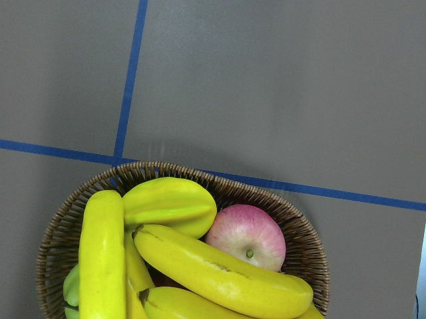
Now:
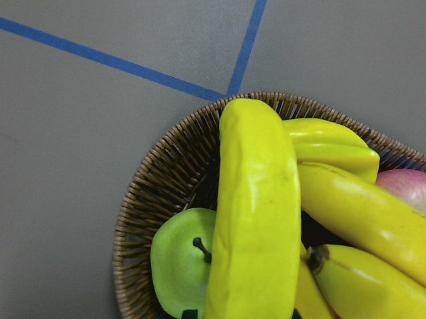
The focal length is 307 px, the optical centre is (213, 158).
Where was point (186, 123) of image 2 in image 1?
[72, 199]
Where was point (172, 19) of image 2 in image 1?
[59, 102]
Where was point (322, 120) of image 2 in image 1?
[175, 178]
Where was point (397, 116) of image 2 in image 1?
[256, 147]
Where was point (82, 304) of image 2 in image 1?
out of view
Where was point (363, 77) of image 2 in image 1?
[225, 119]
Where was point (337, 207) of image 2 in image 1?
[158, 261]
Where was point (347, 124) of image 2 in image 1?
[195, 176]
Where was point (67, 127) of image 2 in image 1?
out of view
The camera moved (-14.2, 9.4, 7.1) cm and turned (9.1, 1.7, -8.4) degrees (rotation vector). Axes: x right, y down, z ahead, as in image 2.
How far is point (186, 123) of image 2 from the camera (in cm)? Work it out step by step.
Match in image 1: (72, 199)
Lens distortion: small
Corrected for the turn = (72, 199) rotated by (-9.1, -1.7, 8.4) degrees = (48, 228)
Shift in x = 48 − 186 = -138 px
Pixels from centre = 48 − 213 = -165 px
Depth = (focal length × move right − pixels from centre × move ahead) / shift = (307 × (-14.2) − (-165) × 7.1) / (-138) = (-4359.4 − (-1171.5)) / (-138) = -3187.9 / (-138) = 23.1 cm
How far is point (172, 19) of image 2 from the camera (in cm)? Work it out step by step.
Match in image 1: (59, 102)
Lens distortion: small
Corrected for the turn = (59, 102) rotated by (-9.1, -1.7, 8.4) degrees = (57, 128)
Shift in x = 57 − 172 = -115 px
Pixels from centre = 57 − 213 = -156 px
Depth = (focal length × move right − pixels from centre × move ahead) / shift = (307 × (-14.2) − (-156) × 7.1) / (-115) = (-4359.4 − (-1107.6)) / (-115) = -3251.8 / (-115) = 28.3 cm
